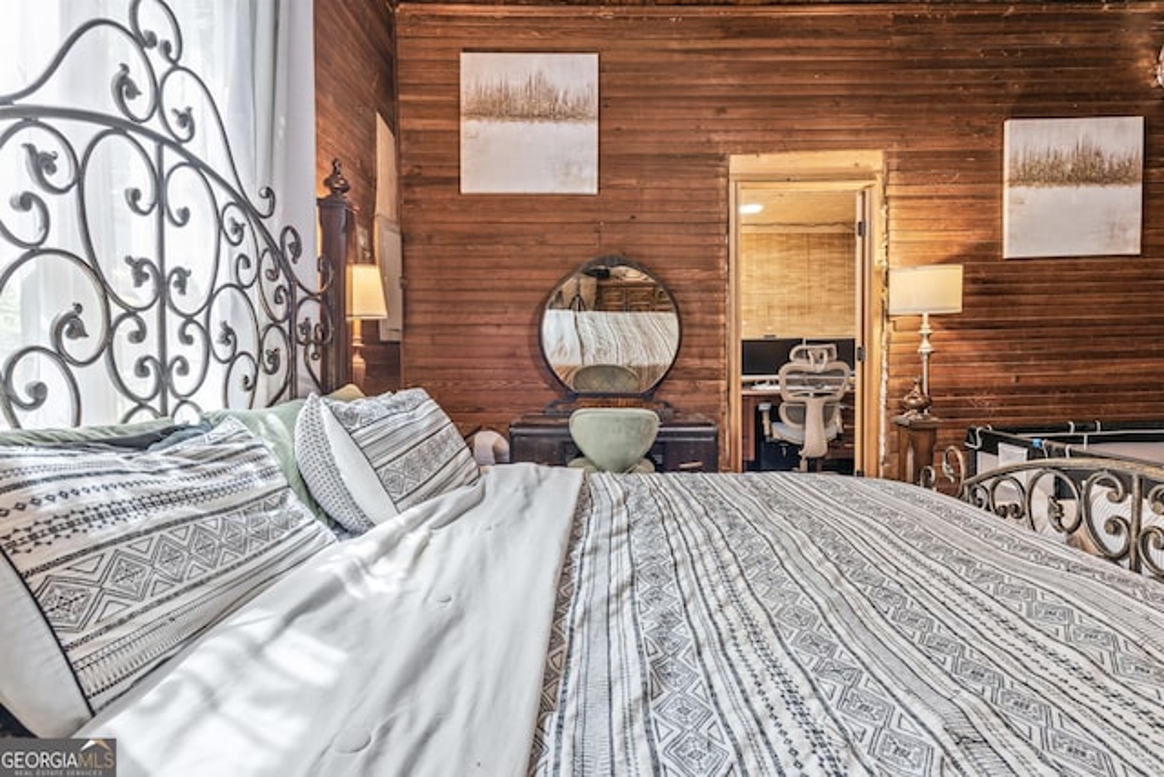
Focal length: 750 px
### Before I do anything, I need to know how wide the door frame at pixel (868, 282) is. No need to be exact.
0.9 m

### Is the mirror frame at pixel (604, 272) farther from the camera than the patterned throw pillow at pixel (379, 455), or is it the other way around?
the mirror frame

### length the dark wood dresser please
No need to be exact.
1.1 m

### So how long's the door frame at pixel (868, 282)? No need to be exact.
1.9 m

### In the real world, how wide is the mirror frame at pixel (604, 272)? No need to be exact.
0.8 m

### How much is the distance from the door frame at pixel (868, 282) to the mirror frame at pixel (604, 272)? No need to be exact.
1.6 m

